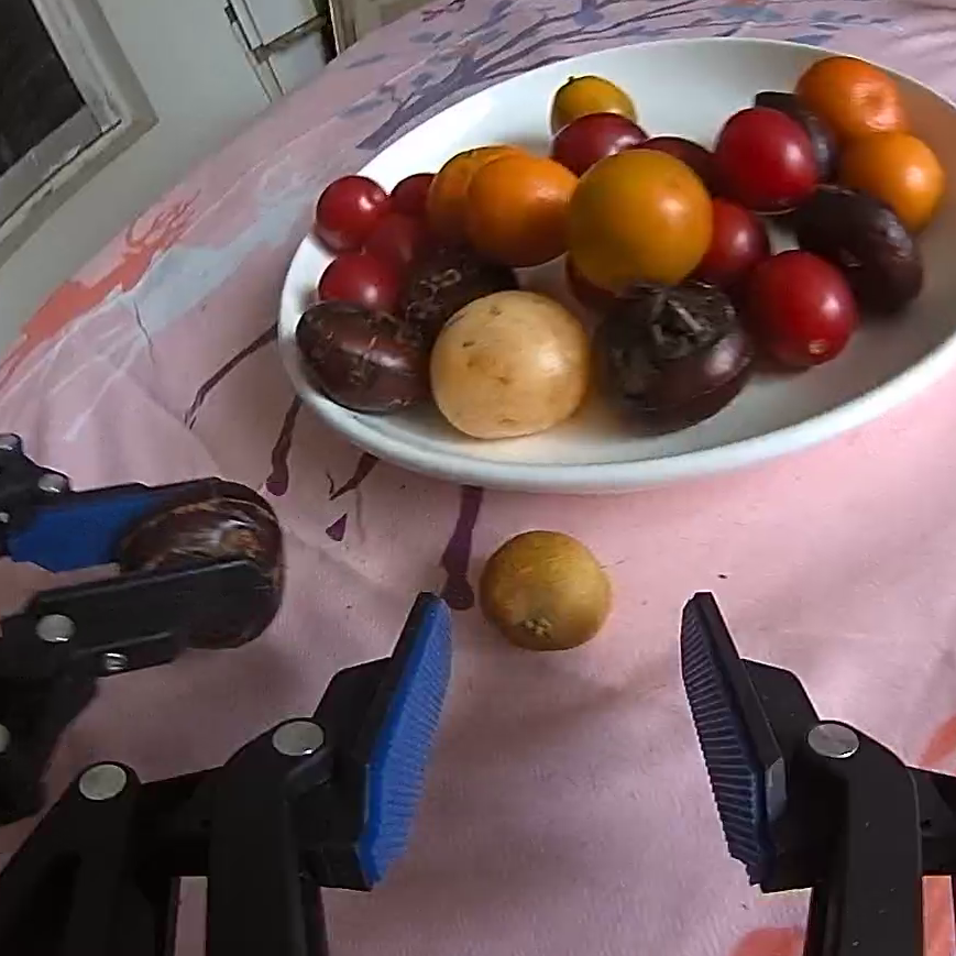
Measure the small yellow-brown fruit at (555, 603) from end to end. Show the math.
True size ≈ 2.9 cm
Endpoints: (499, 547), (591, 639)
Size in pixels = √((591 − 499)² + (639 − 547)²) = 130 px
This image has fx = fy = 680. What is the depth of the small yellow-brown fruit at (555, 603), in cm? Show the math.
Depth = focal length × true size ÷ size in pixels = 680 × 2.9 ÷ 130 = 15.2 cm
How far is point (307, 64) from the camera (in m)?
1.368
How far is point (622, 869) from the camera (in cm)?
11.3
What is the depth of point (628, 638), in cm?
14.9
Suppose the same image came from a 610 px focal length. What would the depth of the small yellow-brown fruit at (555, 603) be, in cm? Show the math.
Depth = focal length × true size ÷ size in pixels = 610 × 2.9 ÷ 130 = 13.6 cm
